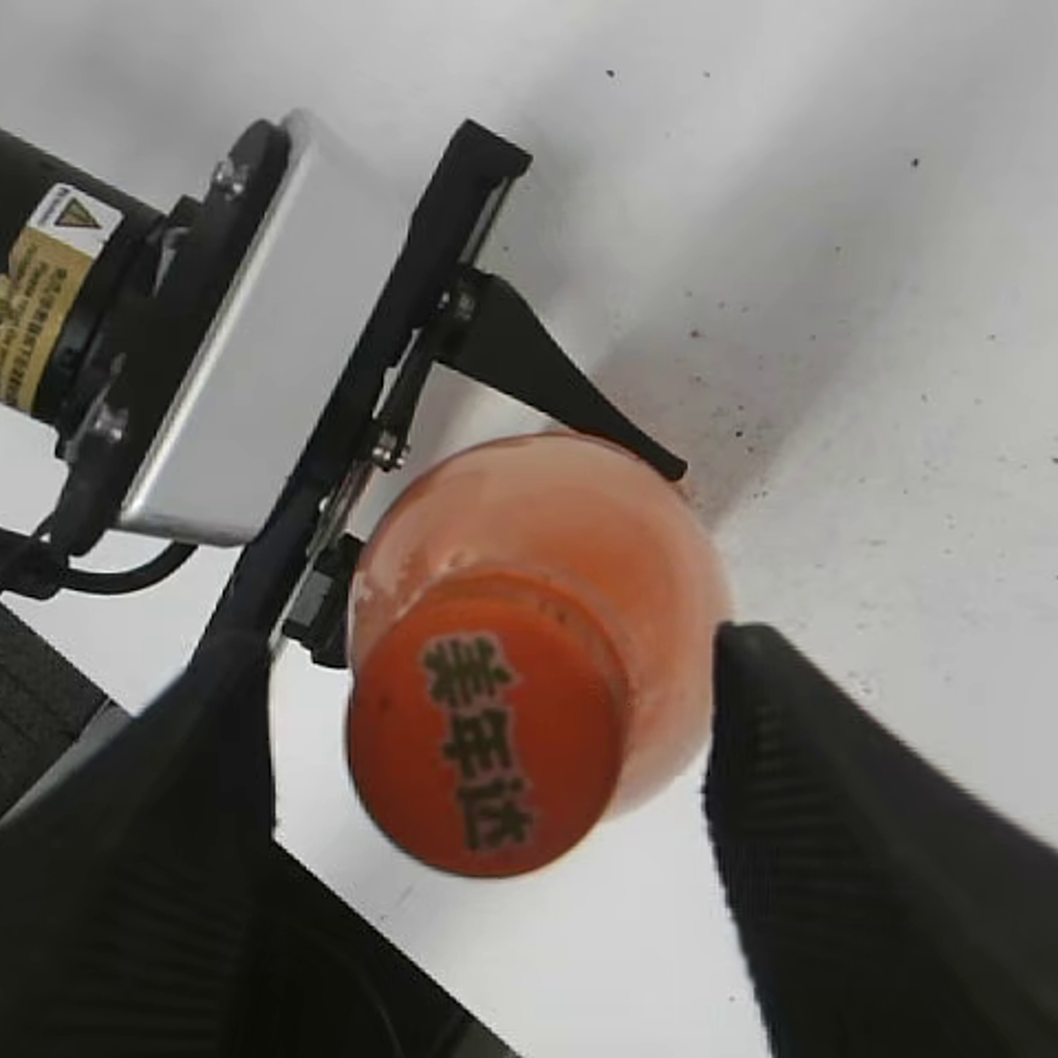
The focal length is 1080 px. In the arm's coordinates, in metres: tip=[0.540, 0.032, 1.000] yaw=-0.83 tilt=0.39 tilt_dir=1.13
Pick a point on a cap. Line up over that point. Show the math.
Cap: pixel (488, 730)
Going straight down, the gripper lands at: (492, 716)
Offset right in the picture ≈ 0.001 m
Offset up in the picture ≈ 0.002 m
Picture right, in the arm's axes = (cos(yaw), sin(yaw)) = (cos(-0.83), sin(-0.83)) = (0.675, -0.738)
Picture up, in the arm's axes = (-sin(yaw), cos(yaw)) = (0.738, 0.675)
Move = offset right × picture right + offset up × picture up = 0.001 × (0.675, -0.738) + 0.002 × (0.738, 0.675) = (0.002, 0.001) m
Goal = tip + move = (0.540, 0.032) + (0.002, 0.001) = (0.542, 0.033) m
Distance to move = √(0.002² + 0.001²) = 0.002 m
Lined up before the move (within 0.02 m)? 0.002 < 0.02, so yes
